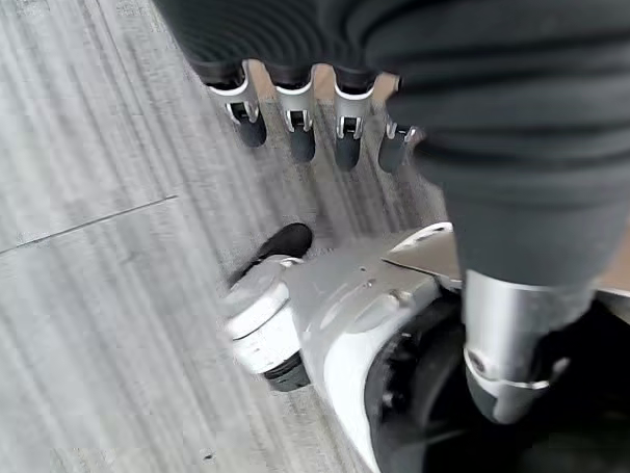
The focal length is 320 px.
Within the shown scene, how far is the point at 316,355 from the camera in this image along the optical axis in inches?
7.33

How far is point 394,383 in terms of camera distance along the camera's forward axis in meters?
0.13

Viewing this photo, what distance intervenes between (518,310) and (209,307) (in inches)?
22.58

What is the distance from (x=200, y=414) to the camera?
57.7 cm

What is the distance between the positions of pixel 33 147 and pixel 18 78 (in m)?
0.11

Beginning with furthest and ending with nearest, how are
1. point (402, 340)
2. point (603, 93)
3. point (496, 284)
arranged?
point (402, 340), point (496, 284), point (603, 93)

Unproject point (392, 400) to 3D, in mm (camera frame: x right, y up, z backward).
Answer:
(32, -67, -129)

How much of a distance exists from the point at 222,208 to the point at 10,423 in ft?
1.60

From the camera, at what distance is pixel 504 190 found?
6.0 cm

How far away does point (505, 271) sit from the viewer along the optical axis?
0.225 feet

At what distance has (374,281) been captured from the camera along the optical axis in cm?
18.4

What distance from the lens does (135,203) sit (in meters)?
0.56

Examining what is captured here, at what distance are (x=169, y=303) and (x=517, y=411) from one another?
57.5 cm

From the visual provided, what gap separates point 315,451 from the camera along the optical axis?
2.027ft

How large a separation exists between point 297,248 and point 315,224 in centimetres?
6.4

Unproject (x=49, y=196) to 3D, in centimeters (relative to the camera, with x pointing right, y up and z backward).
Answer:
(-42.5, 6.3, -53.8)

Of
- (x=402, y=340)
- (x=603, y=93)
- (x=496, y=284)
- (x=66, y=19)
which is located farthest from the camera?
(x=66, y=19)

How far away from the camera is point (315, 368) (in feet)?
0.62

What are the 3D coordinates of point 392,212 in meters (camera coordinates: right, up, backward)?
(0.156, 0.047, -0.648)

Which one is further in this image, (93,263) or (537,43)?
(93,263)

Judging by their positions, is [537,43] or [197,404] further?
[197,404]

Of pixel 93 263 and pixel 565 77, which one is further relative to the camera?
pixel 93 263

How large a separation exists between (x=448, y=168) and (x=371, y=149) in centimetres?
60.0
